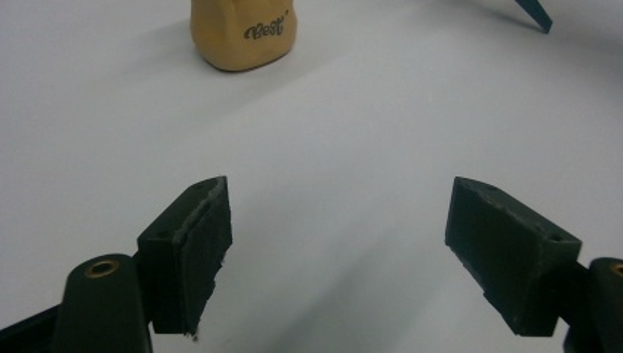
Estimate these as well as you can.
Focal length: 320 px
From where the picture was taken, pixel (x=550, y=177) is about 21.9 cm away.
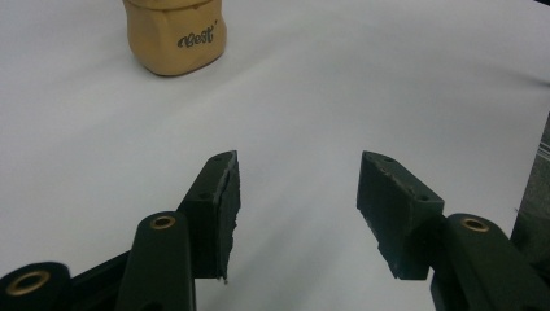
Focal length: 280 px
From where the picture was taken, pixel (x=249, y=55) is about 28.0 cm away.
